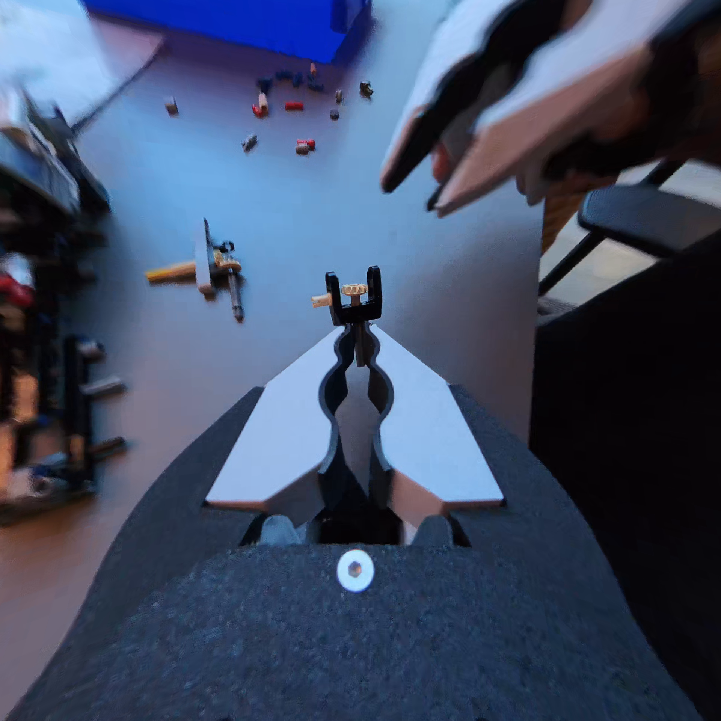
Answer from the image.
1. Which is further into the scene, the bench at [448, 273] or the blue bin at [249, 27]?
the blue bin
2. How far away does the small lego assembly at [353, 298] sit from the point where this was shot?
13.4 cm
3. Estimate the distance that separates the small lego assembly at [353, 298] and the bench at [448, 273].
10.2 cm
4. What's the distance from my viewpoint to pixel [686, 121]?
10.8 cm
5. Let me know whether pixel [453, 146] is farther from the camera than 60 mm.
yes
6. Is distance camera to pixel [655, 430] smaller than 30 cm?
yes
